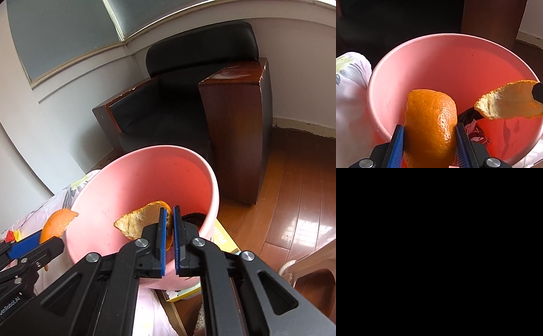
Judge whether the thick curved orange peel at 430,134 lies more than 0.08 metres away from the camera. yes
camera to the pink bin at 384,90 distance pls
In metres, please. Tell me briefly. It's roughly 0.241 metres from the lens.
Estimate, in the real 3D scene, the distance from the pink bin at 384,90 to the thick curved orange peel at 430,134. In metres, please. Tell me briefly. I'd say 0.150 metres.
